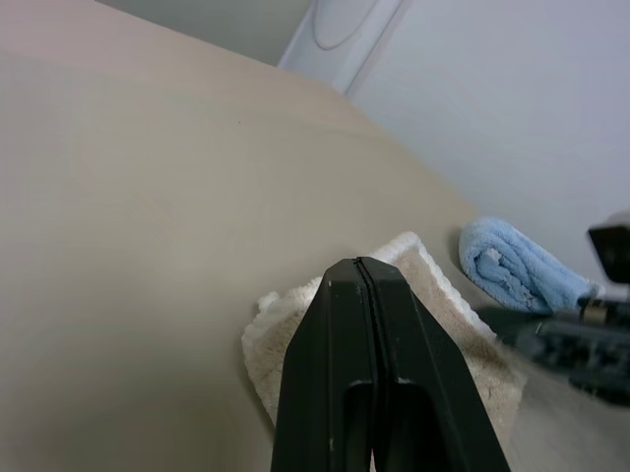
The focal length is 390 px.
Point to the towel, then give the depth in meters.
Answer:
[443,306], 0.233 meters

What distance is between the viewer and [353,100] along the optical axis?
869 millimetres

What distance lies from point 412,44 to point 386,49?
0.056 m

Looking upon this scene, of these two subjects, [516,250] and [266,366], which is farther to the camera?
[516,250]

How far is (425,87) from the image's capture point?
0.808 m

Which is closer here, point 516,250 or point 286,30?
point 516,250

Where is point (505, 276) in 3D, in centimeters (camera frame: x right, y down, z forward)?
(19.1, 3.9, 38.5)

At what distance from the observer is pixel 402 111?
82.9 centimetres

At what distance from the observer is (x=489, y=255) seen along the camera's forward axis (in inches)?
15.46

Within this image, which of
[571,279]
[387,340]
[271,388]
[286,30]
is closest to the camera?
[387,340]

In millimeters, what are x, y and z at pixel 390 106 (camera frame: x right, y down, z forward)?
(164, -284, 837)

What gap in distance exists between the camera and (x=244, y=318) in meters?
0.191

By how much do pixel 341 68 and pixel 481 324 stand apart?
2.521 feet

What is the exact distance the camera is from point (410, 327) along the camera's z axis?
0.066 metres

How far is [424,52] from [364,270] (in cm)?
84.8

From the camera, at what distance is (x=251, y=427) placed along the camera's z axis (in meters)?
0.148

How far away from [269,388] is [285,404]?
4.13 inches

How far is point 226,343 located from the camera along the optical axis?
0.172 metres
